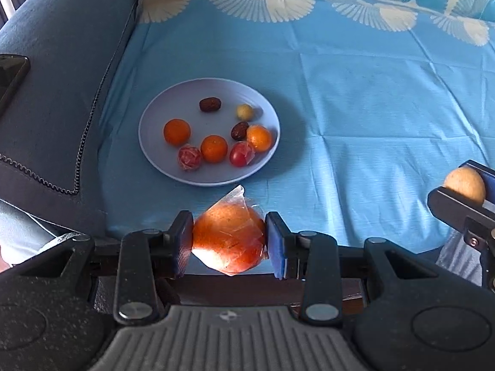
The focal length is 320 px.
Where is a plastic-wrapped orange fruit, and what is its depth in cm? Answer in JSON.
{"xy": [229, 242], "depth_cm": 12.9}
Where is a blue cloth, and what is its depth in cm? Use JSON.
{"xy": [389, 96], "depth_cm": 52.6}
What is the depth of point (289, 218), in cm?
38.2
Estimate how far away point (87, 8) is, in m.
0.46
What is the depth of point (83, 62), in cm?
41.7
